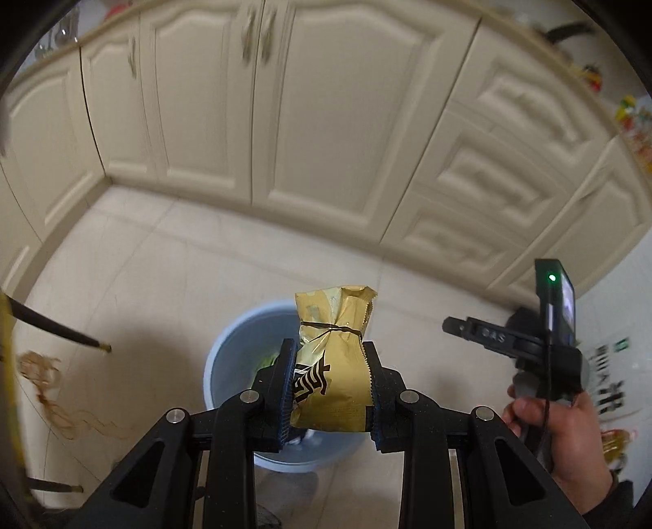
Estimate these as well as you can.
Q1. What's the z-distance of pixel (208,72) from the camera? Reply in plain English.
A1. From the lens, pixel (208,72) is about 27.0 centimeters away.

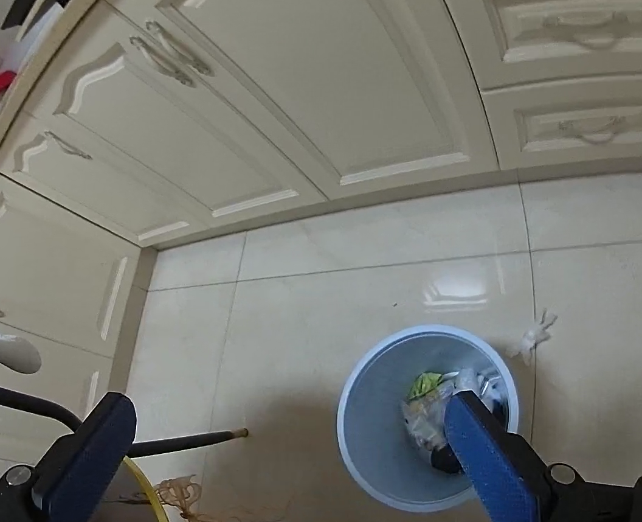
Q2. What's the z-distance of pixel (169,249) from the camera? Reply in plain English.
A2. From the lens, pixel (169,249) is about 135.1 centimeters away.

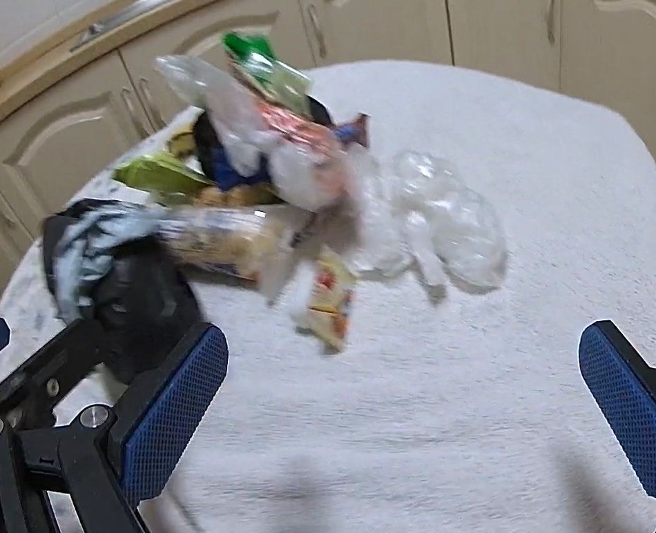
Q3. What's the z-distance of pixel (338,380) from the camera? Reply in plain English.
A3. From the lens, pixel (338,380) is about 20.3 centimeters away.

